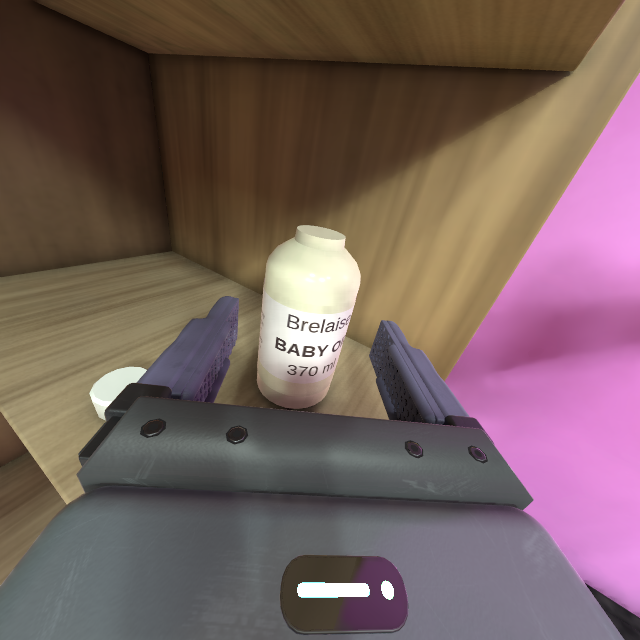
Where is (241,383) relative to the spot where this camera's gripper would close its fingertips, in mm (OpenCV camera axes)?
(-61, 50, 61)

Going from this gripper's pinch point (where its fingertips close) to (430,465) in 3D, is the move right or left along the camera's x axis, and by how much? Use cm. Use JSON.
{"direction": "right", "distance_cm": 3.3}

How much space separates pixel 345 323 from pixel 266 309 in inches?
2.16

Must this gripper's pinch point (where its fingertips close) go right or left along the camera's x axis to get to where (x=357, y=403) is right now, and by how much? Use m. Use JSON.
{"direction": "right", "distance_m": 0.040}

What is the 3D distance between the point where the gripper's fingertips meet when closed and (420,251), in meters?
0.144

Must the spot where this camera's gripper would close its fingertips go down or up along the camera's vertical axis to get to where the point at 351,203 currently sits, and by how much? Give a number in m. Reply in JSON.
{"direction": "up", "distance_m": 0.122}

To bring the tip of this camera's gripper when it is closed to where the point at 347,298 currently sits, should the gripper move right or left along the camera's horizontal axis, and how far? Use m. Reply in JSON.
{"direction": "right", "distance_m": 0.024}

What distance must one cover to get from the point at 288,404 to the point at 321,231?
131 millimetres

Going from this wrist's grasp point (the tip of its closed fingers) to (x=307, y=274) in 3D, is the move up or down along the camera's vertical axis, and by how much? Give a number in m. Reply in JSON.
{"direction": "up", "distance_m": 0.032}

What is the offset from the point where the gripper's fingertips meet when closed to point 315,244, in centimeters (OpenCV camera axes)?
(0.4, -5.0, -0.7)

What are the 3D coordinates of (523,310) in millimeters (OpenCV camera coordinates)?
(468, -22, 569)

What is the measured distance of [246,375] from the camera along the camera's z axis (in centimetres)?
22.3

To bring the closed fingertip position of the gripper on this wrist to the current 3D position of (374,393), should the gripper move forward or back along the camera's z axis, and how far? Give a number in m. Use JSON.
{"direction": "forward", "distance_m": 0.081}

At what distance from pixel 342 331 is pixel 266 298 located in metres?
0.057

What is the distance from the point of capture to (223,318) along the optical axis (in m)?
0.118

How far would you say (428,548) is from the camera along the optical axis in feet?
0.143

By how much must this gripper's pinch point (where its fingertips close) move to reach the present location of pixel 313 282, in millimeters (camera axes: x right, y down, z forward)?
(3, -27, -11)

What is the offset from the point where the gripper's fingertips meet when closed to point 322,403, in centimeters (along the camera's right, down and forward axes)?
(0.9, 6.6, 6.0)

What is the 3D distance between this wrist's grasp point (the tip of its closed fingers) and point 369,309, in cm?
14.2

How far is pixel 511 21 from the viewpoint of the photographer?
0.121 meters
